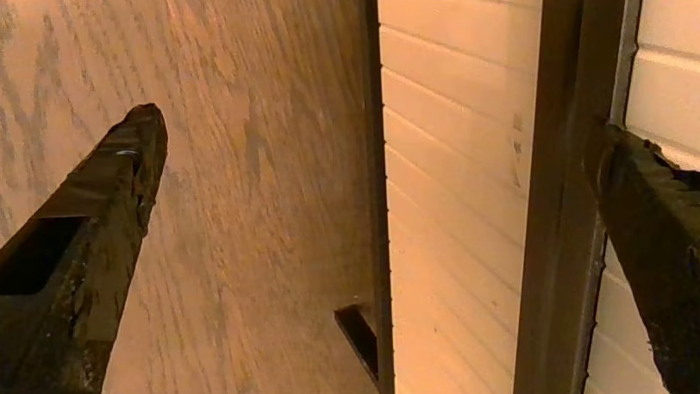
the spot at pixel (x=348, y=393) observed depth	0.556 meters
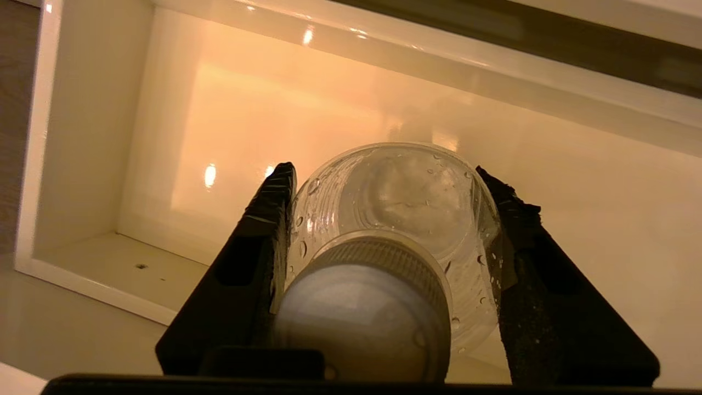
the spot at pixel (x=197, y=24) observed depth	0.236 meters
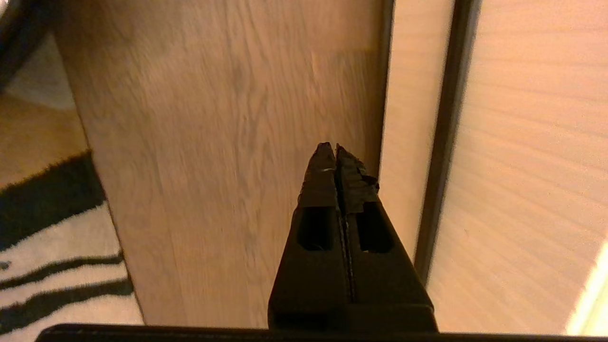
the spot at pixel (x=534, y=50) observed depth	0.234 meters
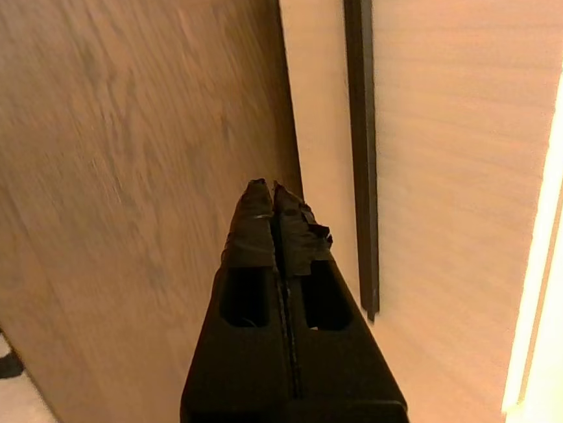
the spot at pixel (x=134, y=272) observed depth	0.616 meters
